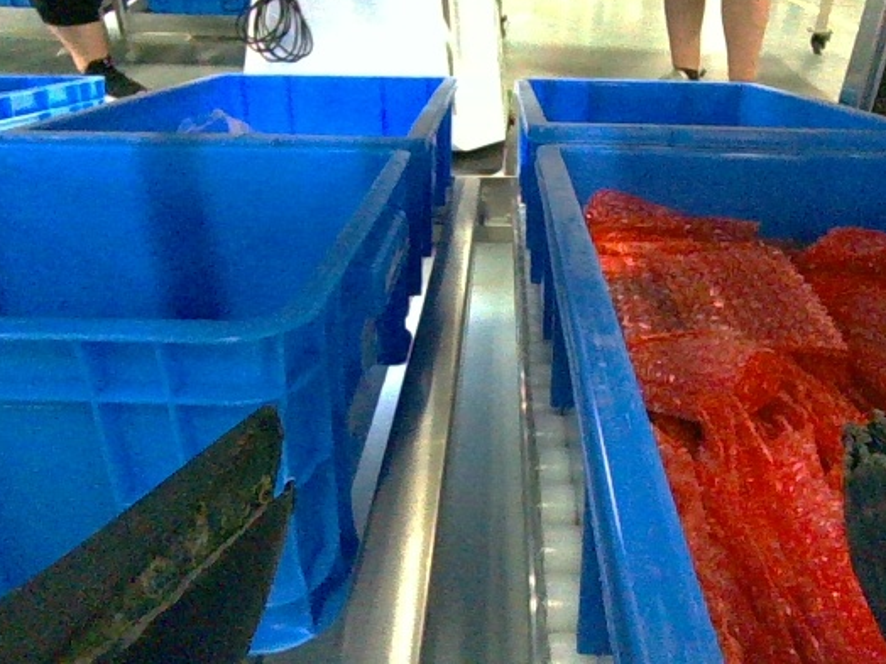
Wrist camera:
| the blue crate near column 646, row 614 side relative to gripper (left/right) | right |
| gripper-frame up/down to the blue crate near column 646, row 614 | 6.3 cm down |
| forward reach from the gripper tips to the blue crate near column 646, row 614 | 1.1 cm |
